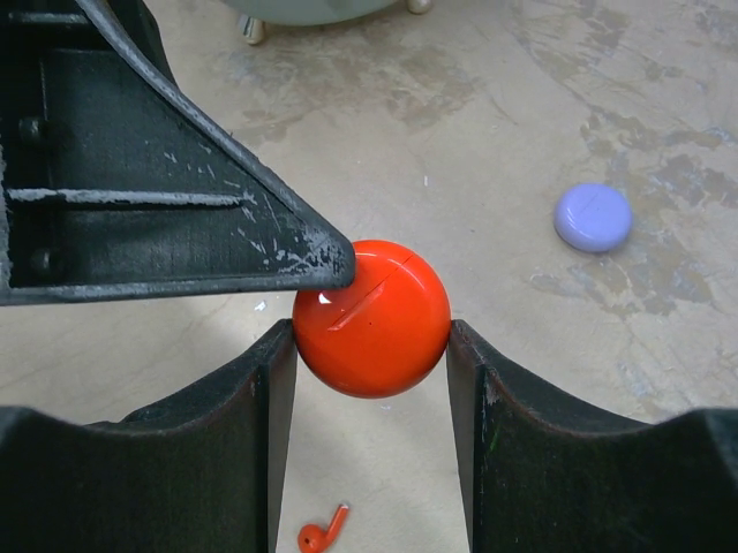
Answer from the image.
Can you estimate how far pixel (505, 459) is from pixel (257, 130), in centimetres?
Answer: 34.8 cm.
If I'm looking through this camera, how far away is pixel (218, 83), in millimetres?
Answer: 393 mm.
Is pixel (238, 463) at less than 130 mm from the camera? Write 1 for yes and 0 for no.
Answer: 1
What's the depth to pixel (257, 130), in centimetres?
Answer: 36.8 cm.
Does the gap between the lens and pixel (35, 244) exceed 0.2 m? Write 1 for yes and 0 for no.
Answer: 0
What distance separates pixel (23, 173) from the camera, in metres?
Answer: 0.101 m.
